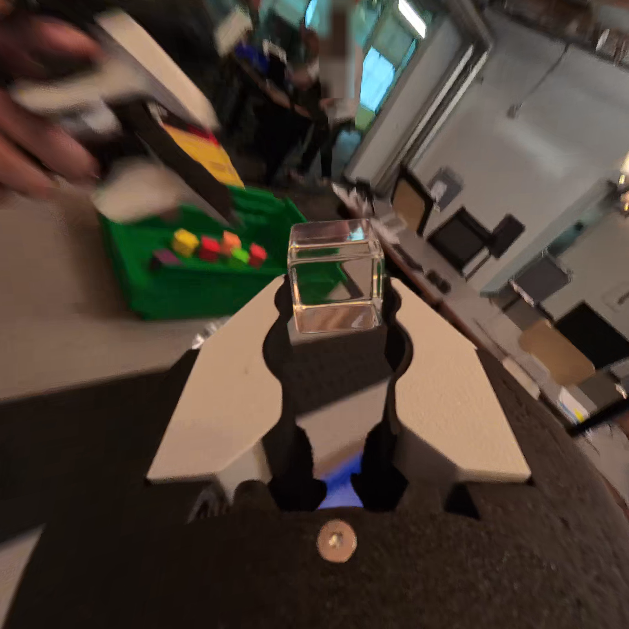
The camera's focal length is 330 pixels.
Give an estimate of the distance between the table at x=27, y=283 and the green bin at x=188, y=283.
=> around 16 cm
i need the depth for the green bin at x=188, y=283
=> around 38 cm
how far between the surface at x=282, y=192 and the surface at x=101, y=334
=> around 359 cm
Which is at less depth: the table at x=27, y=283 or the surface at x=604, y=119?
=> the table at x=27, y=283
